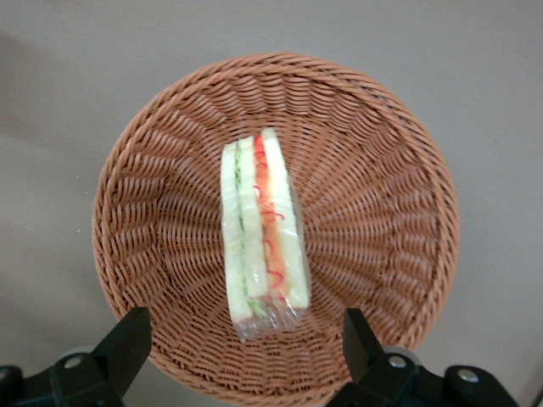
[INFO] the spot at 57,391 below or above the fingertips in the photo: Below
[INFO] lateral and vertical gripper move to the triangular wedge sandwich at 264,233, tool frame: Right 0.6cm, then up 2.8cm
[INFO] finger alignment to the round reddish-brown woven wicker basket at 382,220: Right 11.1cm, then up 1.8cm
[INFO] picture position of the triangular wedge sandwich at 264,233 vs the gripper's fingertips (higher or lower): Higher
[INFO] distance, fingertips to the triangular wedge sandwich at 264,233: 6.0cm
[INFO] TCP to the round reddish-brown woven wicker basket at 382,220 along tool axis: 13.9cm
